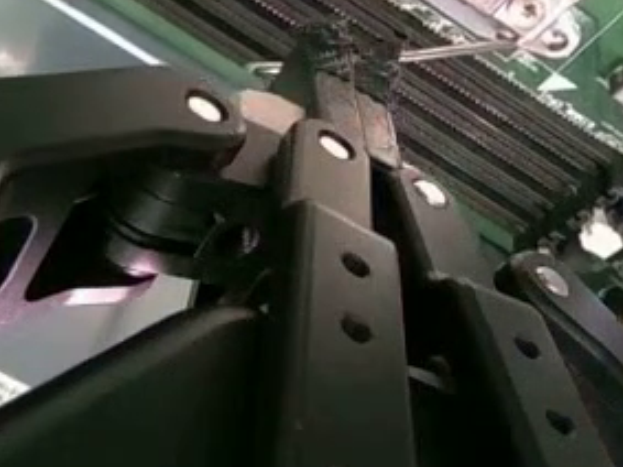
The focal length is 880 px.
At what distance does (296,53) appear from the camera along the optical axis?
15.5 cm

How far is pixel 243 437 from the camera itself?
0.244 feet

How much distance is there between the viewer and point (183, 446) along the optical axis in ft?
0.235

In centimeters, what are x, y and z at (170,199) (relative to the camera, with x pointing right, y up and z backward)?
(-1.7, 0.4, -10.7)

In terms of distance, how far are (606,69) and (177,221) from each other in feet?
0.437

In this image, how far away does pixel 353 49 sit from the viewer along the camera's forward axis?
15.7 cm

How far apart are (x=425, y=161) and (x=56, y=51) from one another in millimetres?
99

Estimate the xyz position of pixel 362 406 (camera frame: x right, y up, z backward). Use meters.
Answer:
(0.004, -0.014, -0.075)

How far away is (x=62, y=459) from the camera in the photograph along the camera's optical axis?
0.065 m

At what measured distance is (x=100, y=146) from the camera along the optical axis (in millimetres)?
94

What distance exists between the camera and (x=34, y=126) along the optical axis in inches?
3.55

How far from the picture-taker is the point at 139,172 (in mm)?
105

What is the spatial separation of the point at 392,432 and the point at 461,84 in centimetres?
15.3

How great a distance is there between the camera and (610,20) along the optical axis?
195 millimetres

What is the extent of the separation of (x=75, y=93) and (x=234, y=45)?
0.124 meters

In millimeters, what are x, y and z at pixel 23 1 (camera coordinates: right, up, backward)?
(-72, 58, -209)

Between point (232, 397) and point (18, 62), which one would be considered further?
point (18, 62)

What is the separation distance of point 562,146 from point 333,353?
6.25 inches
